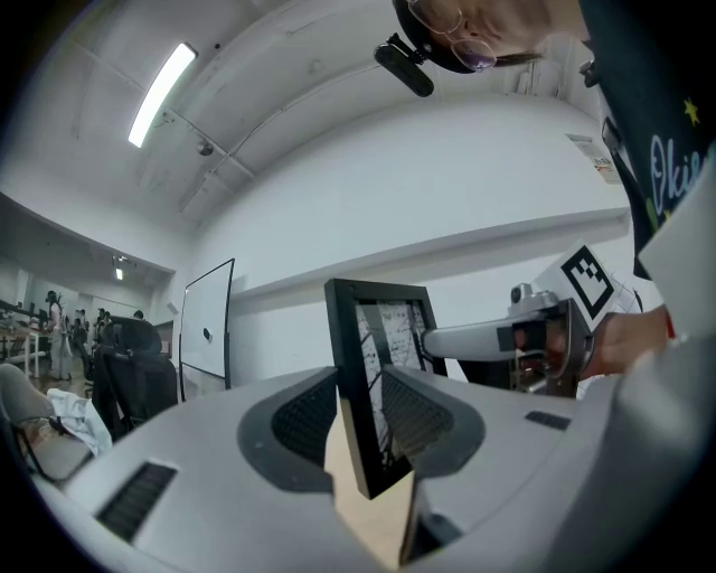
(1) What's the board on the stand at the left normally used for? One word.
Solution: Writing
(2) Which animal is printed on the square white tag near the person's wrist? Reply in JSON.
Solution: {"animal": null, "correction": "The tag shows a black and white square marker pattern, not an animal."}
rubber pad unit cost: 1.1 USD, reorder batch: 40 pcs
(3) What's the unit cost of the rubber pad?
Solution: 1.1 USD each
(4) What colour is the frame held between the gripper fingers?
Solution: The frame is black.
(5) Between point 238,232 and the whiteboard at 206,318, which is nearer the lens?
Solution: whiteboard at 206,318
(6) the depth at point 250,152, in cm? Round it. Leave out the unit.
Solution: 145
